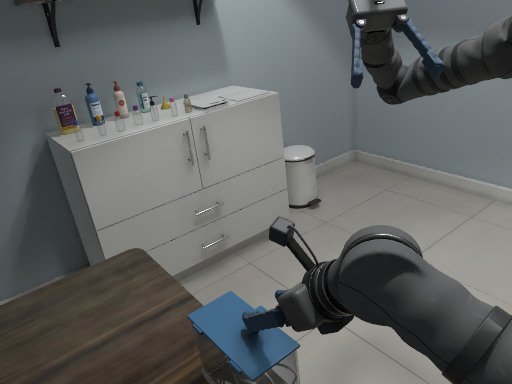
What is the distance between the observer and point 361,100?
3.225 meters

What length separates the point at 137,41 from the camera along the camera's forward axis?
215.9 cm

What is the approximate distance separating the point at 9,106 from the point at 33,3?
46.1cm

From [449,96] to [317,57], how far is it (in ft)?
2.980

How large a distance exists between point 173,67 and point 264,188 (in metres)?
0.838

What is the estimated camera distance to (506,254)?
2.136 metres

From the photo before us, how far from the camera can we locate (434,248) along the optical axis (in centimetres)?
225.5

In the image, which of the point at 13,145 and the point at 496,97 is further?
the point at 496,97

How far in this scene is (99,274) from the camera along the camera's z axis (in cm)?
104.6

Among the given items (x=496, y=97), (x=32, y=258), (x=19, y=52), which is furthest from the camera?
(x=496, y=97)

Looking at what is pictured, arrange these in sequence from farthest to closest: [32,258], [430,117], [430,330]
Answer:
[430,117] → [32,258] → [430,330]

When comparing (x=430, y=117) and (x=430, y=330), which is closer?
(x=430, y=330)

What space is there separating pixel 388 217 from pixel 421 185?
522 millimetres

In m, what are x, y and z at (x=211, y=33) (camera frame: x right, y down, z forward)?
(-0.254, -0.906, 2.399)

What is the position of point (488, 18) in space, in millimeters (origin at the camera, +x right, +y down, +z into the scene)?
(1287, -960, 2324)

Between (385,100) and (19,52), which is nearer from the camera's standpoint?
(385,100)

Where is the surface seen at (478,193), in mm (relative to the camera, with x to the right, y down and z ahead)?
(1436, 10, 2711)

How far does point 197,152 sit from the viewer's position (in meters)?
2.044

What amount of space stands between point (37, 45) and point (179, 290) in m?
1.528

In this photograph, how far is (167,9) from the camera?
220.8 centimetres

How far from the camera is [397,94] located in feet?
3.384

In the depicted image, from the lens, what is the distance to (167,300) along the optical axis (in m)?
0.923

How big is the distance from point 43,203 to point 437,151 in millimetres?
2442
